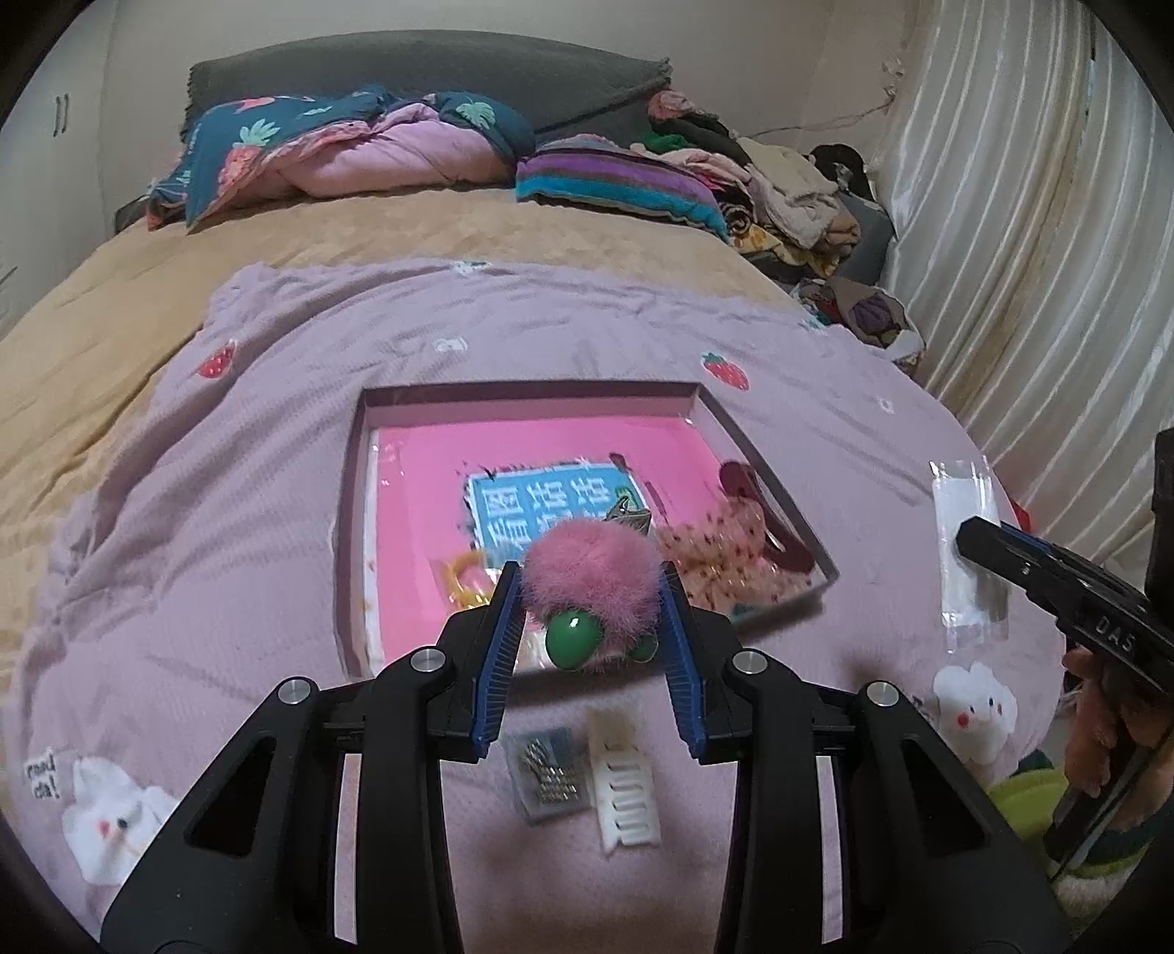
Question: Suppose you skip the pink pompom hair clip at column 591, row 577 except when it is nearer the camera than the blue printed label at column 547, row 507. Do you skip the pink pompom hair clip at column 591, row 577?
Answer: no

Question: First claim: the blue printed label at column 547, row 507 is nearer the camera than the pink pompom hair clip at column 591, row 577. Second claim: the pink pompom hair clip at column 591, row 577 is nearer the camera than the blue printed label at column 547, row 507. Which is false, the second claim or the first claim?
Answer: the first claim

